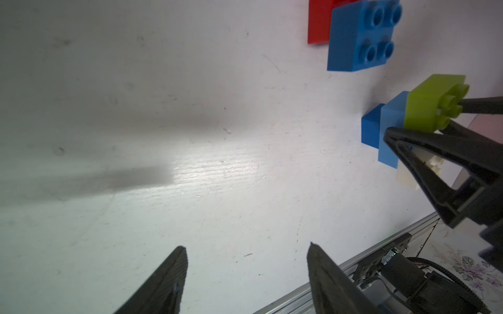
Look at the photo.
side offset from the gripper to the red brick at <318, 21>:
right by 4 cm
the red brick at <318, 21> approach-axis distance ahead of gripper:
7 cm
the long light blue brick at <393, 113> side relative to gripper (left/right):
right
forward fingertip travel left to the dark blue square brick at <361, 35>:
5 cm
